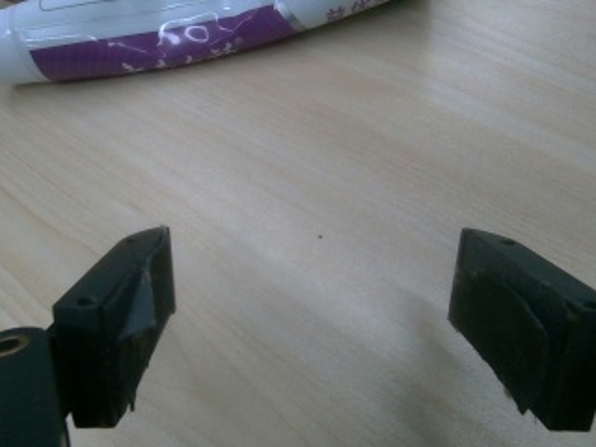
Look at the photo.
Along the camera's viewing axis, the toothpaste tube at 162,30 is 6.2 inches out.
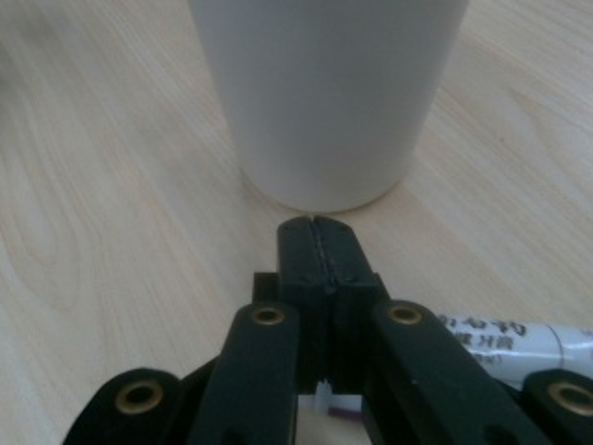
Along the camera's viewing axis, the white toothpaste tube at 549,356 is 3.5 inches out.
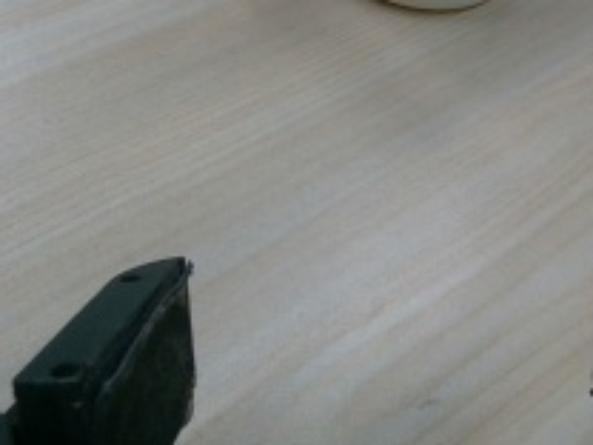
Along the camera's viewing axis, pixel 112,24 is 7.4 inches out.
